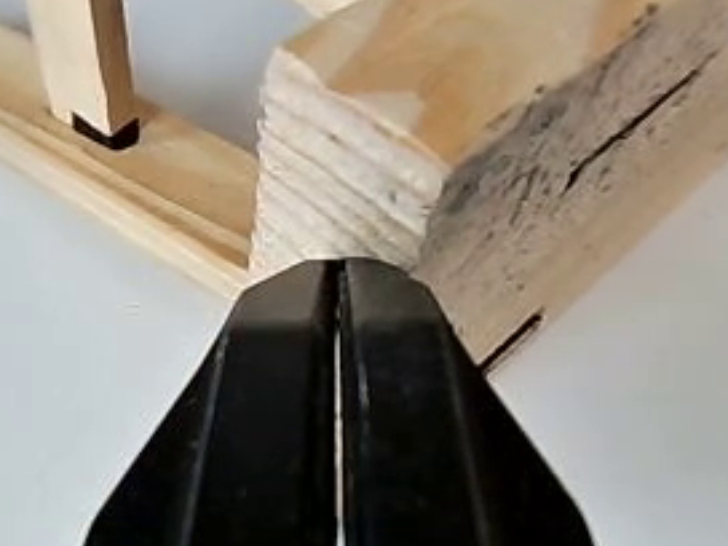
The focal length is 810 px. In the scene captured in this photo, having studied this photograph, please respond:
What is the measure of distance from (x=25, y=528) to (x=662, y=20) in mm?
160

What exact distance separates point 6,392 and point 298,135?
136 mm

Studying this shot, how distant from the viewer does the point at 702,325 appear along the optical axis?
0.770 feet

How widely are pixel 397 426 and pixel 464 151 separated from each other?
3.2 cm

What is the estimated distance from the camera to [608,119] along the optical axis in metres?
0.118

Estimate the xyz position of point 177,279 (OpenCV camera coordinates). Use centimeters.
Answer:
(-5.2, 0.2, 22.2)

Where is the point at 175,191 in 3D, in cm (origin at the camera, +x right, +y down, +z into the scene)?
(-5.3, -2.3, 22.3)

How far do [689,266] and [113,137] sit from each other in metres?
0.172

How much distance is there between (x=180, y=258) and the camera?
218 millimetres

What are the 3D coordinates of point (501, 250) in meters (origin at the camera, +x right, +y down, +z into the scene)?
(0.021, -0.004, 0.124)

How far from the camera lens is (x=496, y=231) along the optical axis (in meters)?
0.113

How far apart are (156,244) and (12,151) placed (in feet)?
0.184

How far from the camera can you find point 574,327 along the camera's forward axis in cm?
22.9

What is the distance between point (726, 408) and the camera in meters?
0.219

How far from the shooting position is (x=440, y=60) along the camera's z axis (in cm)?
9.1

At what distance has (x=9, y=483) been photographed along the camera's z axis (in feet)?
0.600

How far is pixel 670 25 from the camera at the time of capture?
0.108m
